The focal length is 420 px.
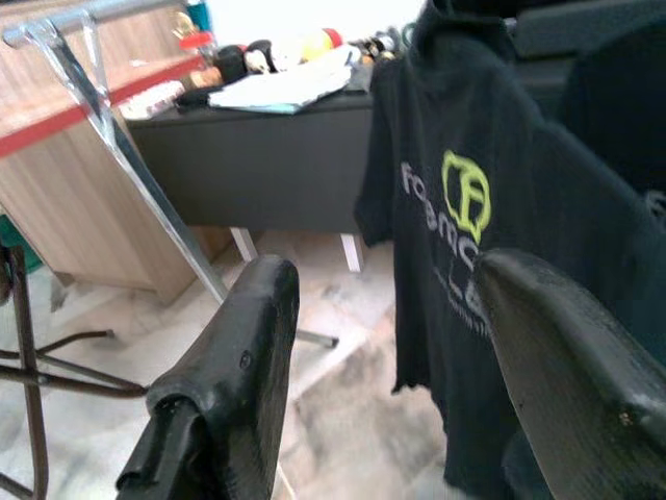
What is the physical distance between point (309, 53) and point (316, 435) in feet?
3.292

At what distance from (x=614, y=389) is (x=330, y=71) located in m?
1.033

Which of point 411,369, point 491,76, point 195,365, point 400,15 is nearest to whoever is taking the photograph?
point 195,365

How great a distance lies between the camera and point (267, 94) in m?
0.963

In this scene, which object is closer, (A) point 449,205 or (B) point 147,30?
(A) point 449,205

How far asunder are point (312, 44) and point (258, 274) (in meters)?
1.231

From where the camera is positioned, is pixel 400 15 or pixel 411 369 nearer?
pixel 411 369

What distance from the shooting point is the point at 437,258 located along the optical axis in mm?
439

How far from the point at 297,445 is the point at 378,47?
0.990m

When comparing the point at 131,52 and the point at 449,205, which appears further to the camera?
the point at 131,52

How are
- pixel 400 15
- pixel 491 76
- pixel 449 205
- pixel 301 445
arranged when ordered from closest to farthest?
1. pixel 491 76
2. pixel 449 205
3. pixel 301 445
4. pixel 400 15

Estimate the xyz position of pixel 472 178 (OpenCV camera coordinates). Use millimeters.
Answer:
(107, -50, 319)

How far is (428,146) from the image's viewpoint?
37.5 centimetres

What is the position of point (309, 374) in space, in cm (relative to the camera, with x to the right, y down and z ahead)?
(-6.0, 32.4, 103.0)

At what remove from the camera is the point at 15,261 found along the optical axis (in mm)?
674

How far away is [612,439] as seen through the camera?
0.059 metres

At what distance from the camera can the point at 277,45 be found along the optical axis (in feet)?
4.000

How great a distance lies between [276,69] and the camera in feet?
4.090

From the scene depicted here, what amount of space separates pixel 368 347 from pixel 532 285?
3.352ft

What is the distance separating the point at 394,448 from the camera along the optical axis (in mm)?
841

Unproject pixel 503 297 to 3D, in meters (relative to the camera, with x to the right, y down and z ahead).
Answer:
(0.036, 0.011, 0.089)

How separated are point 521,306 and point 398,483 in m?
0.838

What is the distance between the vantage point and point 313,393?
984mm
